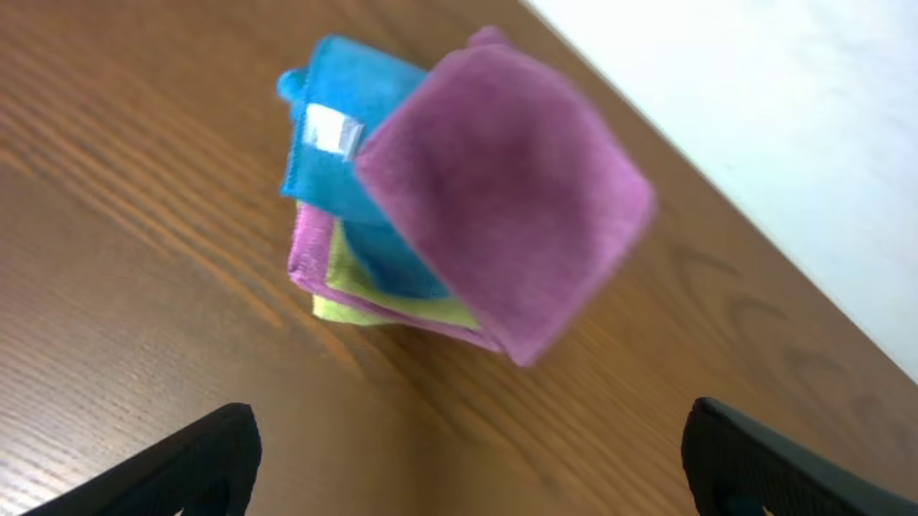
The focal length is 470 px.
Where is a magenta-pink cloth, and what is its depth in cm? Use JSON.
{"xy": [307, 264], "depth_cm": 26.0}
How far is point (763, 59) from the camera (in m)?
0.39
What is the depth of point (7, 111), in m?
0.25
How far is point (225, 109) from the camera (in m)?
0.30
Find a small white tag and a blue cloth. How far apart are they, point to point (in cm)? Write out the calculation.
Small white tag: at (333, 129), depth ≈ 24.8 cm
Blue cloth: at (355, 79), depth ≈ 25.7 cm
Gap in the image plane ≈ 3.2 cm
Depth gap = 25.7 - 24.8 = 0.9 cm
Straight-line distance = sqrt(gap in the image plane^2 + depth gap^2) = sqrt(3.2^2 + 0.9^2) = 3.3 cm
